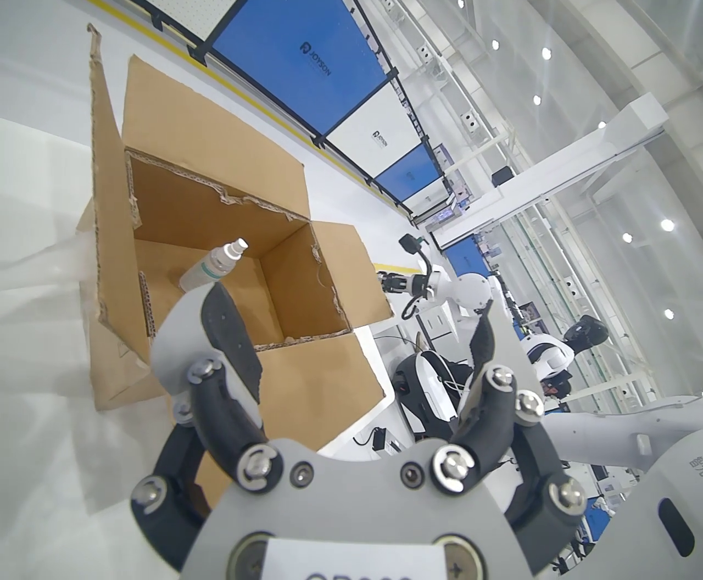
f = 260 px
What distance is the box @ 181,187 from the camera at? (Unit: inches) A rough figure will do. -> Close to 13 in.
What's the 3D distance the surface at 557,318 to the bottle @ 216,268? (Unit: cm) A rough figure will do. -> It's about 749 cm.
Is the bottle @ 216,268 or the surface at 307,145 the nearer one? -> That's the bottle @ 216,268.
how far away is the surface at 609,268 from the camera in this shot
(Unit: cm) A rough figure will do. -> Somewhere near 529 cm.
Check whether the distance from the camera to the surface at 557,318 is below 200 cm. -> no
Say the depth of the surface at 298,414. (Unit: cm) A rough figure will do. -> 28 cm.
